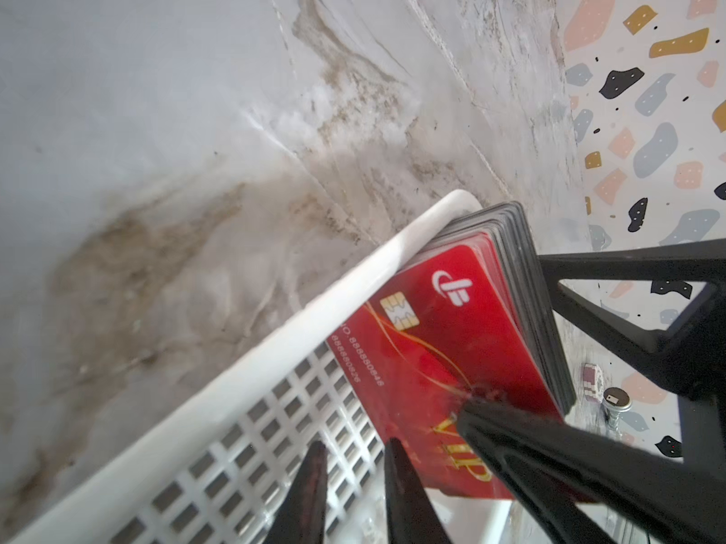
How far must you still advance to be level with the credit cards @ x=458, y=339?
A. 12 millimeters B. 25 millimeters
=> A
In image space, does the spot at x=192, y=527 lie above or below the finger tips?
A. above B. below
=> B
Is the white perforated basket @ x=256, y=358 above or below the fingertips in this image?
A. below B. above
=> B
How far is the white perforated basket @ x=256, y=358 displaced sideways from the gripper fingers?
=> left 19 millimeters
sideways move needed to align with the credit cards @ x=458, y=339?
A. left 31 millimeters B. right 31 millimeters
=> B
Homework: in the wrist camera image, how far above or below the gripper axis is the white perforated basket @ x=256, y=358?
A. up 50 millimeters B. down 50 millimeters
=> A
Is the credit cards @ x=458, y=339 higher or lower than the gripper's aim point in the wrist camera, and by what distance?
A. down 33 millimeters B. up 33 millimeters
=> B
